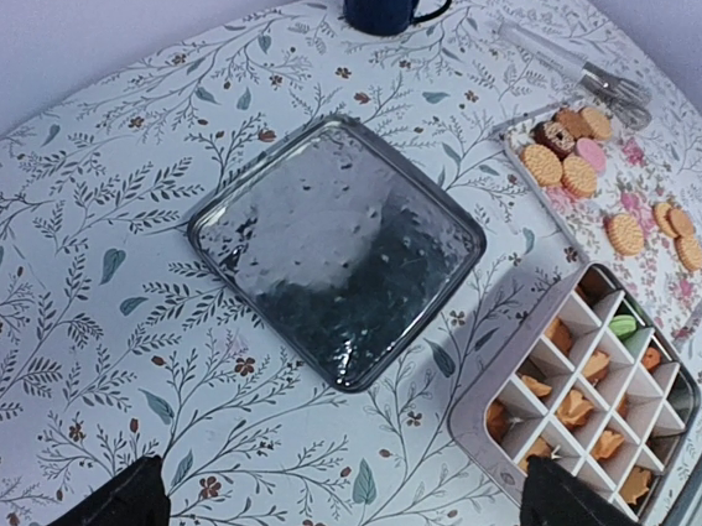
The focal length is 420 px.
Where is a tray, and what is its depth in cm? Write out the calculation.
Position in the image: (337, 240)
Opposite edges: (256, 160), (425, 325)
Size in the image = sqrt((425 - 256)^2 + (325 - 160)^2) = 236 px
Actual size: about 19.5 cm
Distance from the camera = focal length * actual size / size in the image = 420 * 19.5 / 236 = 34.7 cm
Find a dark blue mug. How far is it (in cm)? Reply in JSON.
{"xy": [378, 6], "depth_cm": 39.3}
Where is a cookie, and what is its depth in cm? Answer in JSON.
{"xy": [537, 157], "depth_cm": 38.5}
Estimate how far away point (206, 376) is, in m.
0.281
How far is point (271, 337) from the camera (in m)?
0.298
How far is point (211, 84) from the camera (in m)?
0.374
